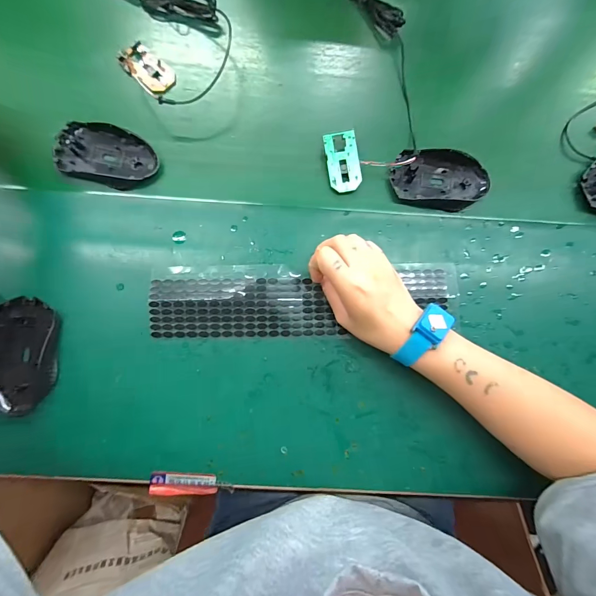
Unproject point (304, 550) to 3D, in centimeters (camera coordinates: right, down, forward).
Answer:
(0.6, 19.8, 25.0)

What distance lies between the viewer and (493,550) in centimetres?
49.5

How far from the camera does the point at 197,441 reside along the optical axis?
1.095 feet

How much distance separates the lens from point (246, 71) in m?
0.394

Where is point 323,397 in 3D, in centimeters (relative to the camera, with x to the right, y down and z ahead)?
(2.7, 10.5, 33.6)

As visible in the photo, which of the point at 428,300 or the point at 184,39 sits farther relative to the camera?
the point at 184,39

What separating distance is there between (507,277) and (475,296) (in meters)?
0.044

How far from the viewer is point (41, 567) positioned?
2.223ft

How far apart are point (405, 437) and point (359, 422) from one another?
0.168ft

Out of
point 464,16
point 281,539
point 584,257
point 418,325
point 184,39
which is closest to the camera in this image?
point 281,539

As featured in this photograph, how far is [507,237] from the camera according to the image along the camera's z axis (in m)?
0.358

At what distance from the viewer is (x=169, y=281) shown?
343mm

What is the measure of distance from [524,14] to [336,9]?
297 mm

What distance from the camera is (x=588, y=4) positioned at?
0.461 meters

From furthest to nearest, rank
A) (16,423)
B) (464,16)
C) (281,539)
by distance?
(464,16) → (16,423) → (281,539)

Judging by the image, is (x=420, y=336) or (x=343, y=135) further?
(x=343, y=135)

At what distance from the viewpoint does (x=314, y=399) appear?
0.335 metres

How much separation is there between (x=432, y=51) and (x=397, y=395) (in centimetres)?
62.2

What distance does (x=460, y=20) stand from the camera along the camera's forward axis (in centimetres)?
53.3

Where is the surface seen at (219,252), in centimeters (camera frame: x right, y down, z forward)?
(-8.6, -5.1, 35.6)

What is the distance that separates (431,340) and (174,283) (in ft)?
0.869

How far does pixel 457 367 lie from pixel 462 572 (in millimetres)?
150

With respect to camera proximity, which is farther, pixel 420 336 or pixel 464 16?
pixel 464 16
